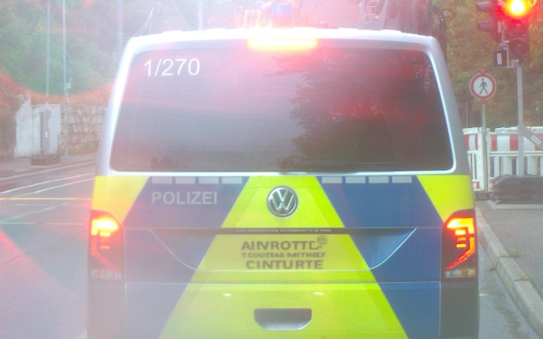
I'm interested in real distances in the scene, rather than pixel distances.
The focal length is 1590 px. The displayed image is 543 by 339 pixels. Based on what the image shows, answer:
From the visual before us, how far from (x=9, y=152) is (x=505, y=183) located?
79.0 feet

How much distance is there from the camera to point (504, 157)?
24.1 metres

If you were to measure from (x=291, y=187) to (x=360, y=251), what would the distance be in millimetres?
413

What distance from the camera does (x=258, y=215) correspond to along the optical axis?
23.0ft

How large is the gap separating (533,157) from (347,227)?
52.1 ft

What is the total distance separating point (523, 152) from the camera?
2424 centimetres

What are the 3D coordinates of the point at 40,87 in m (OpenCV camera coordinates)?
(-6.79, -2.40, 46.61)

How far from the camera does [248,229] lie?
7003 mm

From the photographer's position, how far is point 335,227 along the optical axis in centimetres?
699

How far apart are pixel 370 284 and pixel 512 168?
19.6 m

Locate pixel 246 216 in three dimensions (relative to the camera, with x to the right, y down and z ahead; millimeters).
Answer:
(-108, 208, 6997)

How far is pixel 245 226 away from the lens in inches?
276

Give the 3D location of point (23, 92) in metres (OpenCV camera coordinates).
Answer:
(-6.96, -2.15, 44.64)

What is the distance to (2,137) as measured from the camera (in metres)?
43.3

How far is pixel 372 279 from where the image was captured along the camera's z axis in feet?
23.0

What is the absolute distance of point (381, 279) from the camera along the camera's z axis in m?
6.98
